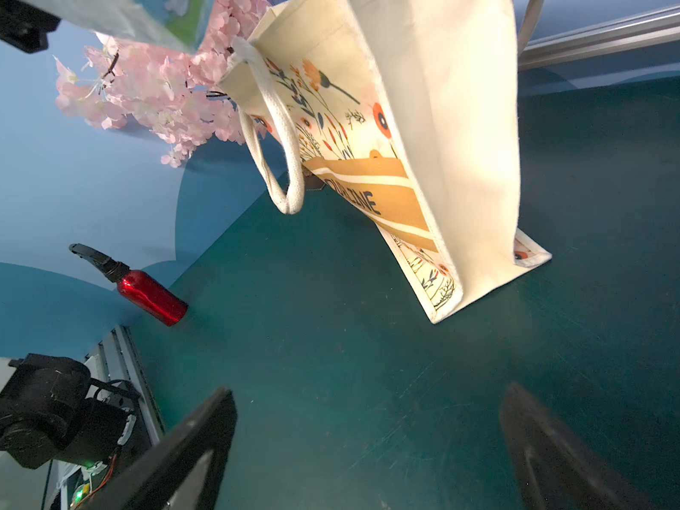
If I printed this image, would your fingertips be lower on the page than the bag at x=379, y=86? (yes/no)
Yes.

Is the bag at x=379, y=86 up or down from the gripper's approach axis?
Up.

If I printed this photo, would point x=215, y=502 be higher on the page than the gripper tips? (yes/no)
No.

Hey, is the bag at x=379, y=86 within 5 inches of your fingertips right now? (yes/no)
No.

